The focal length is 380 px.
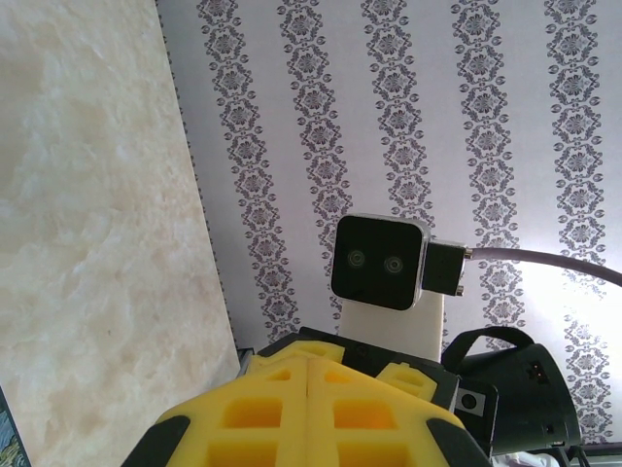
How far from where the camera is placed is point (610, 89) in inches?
23.14

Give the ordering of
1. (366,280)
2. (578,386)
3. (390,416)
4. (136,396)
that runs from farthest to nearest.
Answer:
1. (578,386)
2. (136,396)
3. (366,280)
4. (390,416)

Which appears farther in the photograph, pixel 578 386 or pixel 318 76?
pixel 578 386

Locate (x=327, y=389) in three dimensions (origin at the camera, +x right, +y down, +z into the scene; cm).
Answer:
(0.4, 2.9, 7.4)

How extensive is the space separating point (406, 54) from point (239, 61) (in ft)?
0.910

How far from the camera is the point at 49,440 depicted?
0.279m

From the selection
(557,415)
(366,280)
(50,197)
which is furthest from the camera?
(50,197)

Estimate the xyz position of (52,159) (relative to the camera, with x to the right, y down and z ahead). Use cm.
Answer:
(-21.5, -6.6, 32.4)

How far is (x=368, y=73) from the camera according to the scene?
24.64 inches

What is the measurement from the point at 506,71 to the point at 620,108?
0.606 ft

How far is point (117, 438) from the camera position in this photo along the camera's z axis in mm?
347

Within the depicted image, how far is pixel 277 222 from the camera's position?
0.695 meters

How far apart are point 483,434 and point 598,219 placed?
2.084 feet

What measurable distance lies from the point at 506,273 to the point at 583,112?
28.5 cm

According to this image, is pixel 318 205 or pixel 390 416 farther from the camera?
pixel 318 205

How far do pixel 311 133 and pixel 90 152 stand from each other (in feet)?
1.222

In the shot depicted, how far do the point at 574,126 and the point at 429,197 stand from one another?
24.9cm

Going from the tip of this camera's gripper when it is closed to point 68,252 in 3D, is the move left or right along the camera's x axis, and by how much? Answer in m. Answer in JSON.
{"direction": "left", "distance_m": 0.204}

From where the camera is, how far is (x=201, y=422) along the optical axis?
6.2cm

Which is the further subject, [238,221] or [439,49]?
[238,221]

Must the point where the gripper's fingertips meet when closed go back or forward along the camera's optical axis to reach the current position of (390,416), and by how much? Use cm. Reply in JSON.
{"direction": "back", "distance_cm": 2.6}

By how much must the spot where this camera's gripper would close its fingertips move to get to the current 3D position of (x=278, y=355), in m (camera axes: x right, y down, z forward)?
(-0.011, 0.011, 0.051)

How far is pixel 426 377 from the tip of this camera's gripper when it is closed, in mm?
70

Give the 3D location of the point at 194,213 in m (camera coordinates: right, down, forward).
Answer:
(-0.169, -0.036, 0.591)

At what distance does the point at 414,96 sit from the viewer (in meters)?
0.624

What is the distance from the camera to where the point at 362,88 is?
63.1 centimetres

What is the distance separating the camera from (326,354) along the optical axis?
16.0 centimetres
